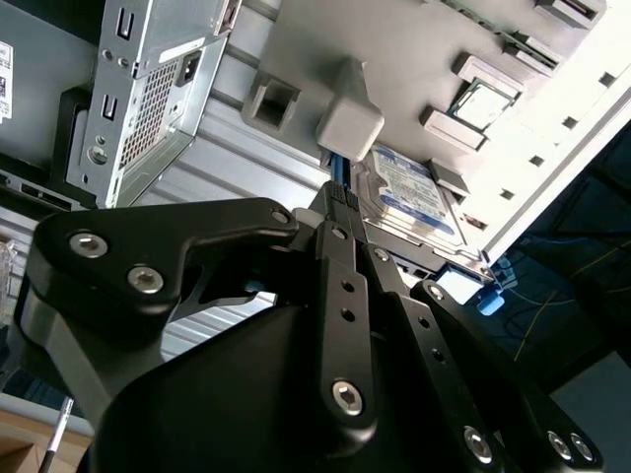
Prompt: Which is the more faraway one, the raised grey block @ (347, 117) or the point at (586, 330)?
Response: the point at (586, 330)

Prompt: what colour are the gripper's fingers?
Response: black

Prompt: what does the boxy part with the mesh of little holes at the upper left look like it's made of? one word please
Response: metal

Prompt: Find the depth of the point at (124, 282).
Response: 2.7 inches

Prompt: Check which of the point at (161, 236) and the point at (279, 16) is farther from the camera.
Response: the point at (279, 16)

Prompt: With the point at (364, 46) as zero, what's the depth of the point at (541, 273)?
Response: 42.2 inches

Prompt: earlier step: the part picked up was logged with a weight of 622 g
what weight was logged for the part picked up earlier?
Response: 622 g

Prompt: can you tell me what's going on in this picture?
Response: a black robotic gripper is reaching over a ribbed surface with a grey panel, a hard drive and a metal computer case or part on it.

